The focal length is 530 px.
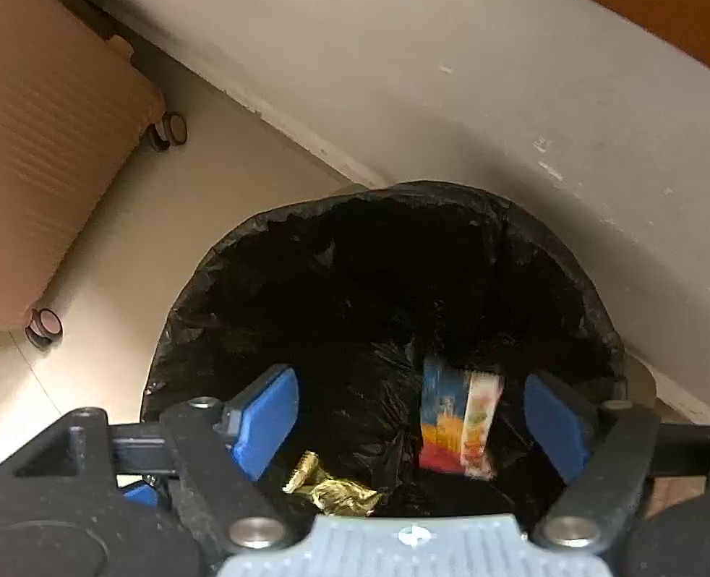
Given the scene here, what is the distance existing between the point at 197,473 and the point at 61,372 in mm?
926

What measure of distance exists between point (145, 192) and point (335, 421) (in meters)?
0.57

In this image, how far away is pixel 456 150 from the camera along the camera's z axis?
1.033 feet

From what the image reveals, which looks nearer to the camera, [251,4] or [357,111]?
[251,4]

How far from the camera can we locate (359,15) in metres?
0.23

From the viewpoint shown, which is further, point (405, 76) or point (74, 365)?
point (74, 365)

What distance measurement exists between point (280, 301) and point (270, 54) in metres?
0.20

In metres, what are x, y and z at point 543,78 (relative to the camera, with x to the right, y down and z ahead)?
(0.068, -0.077, 0.178)

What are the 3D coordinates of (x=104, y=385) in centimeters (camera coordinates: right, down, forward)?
(-41.4, 16.2, 81.3)

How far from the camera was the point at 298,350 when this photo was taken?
0.41 m

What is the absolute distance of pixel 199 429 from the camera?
3.47 inches

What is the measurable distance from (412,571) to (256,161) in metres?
0.79

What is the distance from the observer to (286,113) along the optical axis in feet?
1.93

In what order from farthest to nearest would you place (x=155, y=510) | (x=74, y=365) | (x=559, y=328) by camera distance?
(x=74, y=365), (x=559, y=328), (x=155, y=510)

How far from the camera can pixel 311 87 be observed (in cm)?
40.6

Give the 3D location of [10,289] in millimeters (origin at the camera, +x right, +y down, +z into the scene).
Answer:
(-550, 13, 733)

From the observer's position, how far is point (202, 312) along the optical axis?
34.1cm

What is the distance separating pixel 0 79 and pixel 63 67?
3.71 inches

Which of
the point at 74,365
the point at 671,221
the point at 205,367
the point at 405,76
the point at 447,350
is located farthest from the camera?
the point at 74,365

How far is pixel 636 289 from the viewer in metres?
0.30

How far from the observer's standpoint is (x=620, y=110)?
160mm

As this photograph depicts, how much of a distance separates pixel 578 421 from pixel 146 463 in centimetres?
7.7
